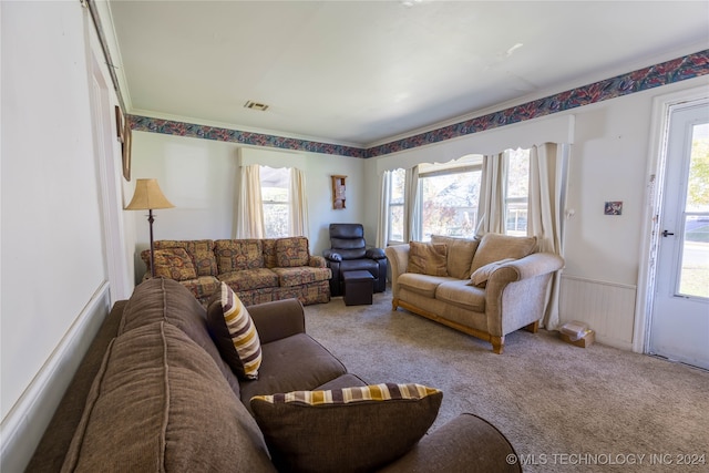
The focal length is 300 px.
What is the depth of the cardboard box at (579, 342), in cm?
265.4
